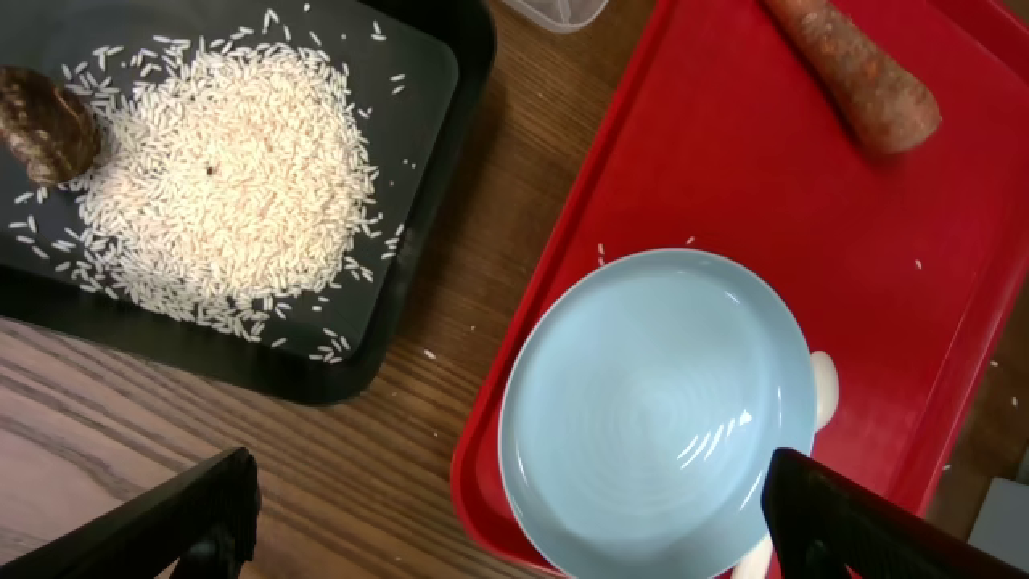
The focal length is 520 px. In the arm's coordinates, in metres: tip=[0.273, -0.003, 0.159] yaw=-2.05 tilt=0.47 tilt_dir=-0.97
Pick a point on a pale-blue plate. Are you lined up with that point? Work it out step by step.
Pale-blue plate: at (660, 396)
Where the gripper would land: (432, 343)
Offset right in the picture ≈ 0.126 m
Offset up in the picture ≈ -0.032 m
Picture right, in the arm's axes = (cos(yaw), sin(yaw)) = (cos(-2.05), sin(-2.05)) = (-0.461, -0.887)
Picture up, in the arm's axes = (-sin(yaw), cos(yaw)) = (0.887, -0.461)
Move = offset right · picture right + offset up · picture up = 0.126 · (-0.461, -0.887) + (-0.032) · (0.887, -0.461) = (-0.086, -0.097) m
Goal = tip + move = (0.273, -0.003) + (-0.086, -0.097) = (0.187, -0.100) m
Distance to move = √((-0.086)² + (-0.097)²) = 0.130 m
Lined up (within 0.02 m)? 0.130 ≥ 0.02, so no
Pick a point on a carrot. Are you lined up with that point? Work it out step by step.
Carrot: at (888, 103)
Where the gripper would land: (432, 343)
Offset right in the picture ≈ 0.240 m
Offset up in the picture ≈ 0.129 m
Picture right, in the arm's axes = (cos(yaw), sin(yaw)) = (cos(-2.05), sin(-2.05)) = (-0.461, -0.887)
Picture up, in the arm's axes = (-sin(yaw), cos(yaw)) = (0.887, -0.461)
Move = offset right · picture right + offset up · picture up = 0.240 · (-0.461, -0.887) + 0.129 · (0.887, -0.461) = (0.004, -0.272) m
Goal = tip + move = (0.273, -0.003) + (0.004, -0.272) = (0.277, -0.275) m
Distance to move = √(0.004² + (-0.272)²) = 0.272 m
Lined up (within 0.02 m)? 0.272 ≥ 0.02, so no
